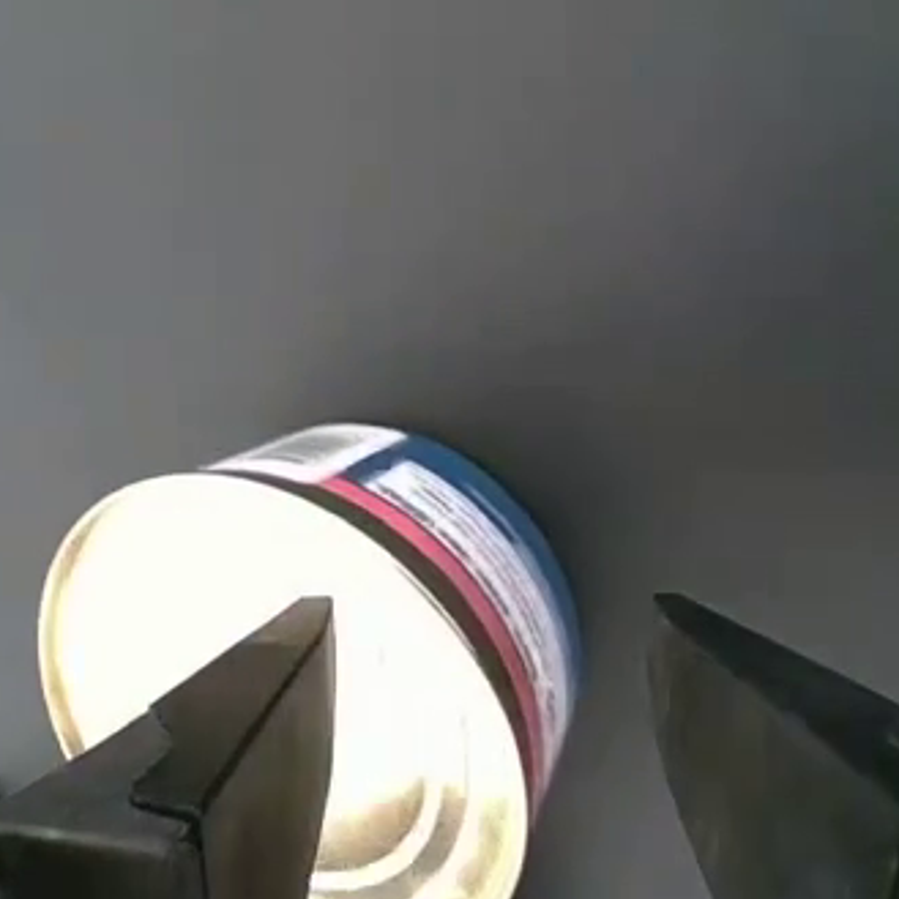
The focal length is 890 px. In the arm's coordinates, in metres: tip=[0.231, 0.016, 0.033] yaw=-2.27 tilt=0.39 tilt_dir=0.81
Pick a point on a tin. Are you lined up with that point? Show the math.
Tin: pixel (351, 512)
Where the gripper would land: (505, 606)
Offset right in the picture ≈ -0.020 m
Offset up in the picture ≈ 0.013 m
Picture right, in the arm's axes = (cos(yaw), sin(yaw)) = (cos(-2.27), sin(-2.27)) = (-0.644, -0.765)
Picture up, in the arm's axes = (-sin(yaw), cos(yaw)) = (0.765, -0.644)
Move = offset right * picture right + offset up * picture up = -0.020 * (-0.644, -0.765) + 0.013 * (0.765, -0.644) = (0.023, 0.007) m
Target = tip + move = (0.231, 0.016) + (0.023, 0.007) = (0.254, 0.023) m
Distance to move = sqrt(0.023^2 + 0.007^2) = 0.024 m
Lined up (within 0.02 m)? 0.024 >= 0.02, so no
